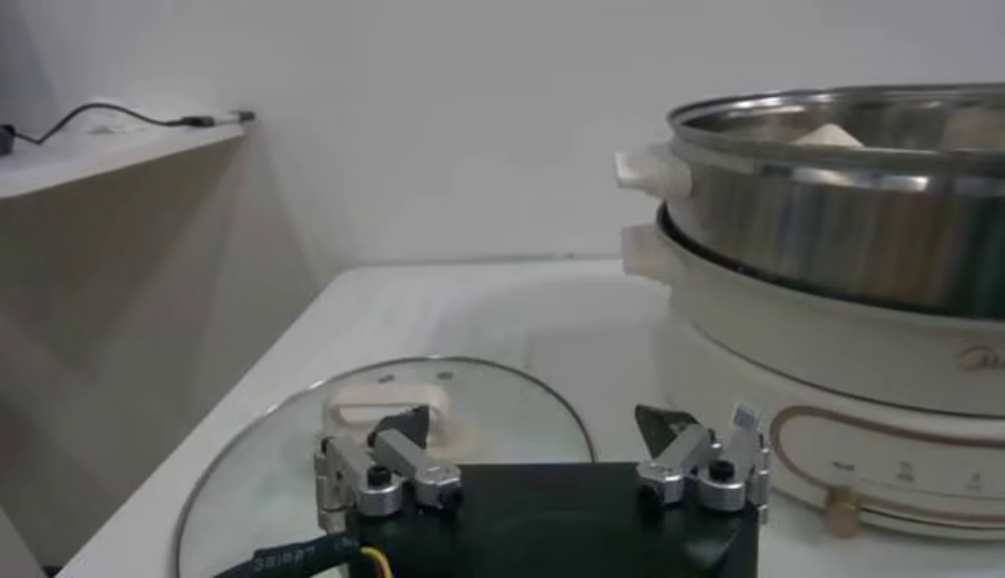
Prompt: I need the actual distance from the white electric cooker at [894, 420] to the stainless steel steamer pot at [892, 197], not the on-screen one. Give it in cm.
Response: Around 12.0 cm.

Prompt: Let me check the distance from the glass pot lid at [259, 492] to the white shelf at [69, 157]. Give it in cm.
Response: approx 37.2 cm

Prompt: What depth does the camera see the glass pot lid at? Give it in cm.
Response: Looks like 36.4 cm.

